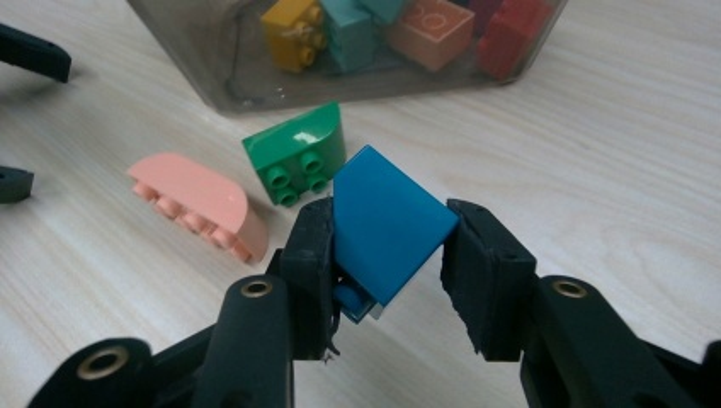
**Question:** I'm trying to tell which is farther from the camera, the point at (696, 119) or the point at (487, 238). Reply in plain English.
**Answer:** That's the point at (696, 119).

**Question:** Estimate how far the point at (696, 119) lies from the point at (524, 21) in the physical scene. Reply in plain English.
**Answer:** The distance is about 11.0 centimeters.

**Question:** Give the depth of the point at (524, 21) relative to the camera. Reply in plain English.
**Answer:** Around 17.5 centimeters.

**Question:** What's the depth to the point at (337, 345)? Reply in plain English.
**Answer:** Depth: 15.0 centimeters.

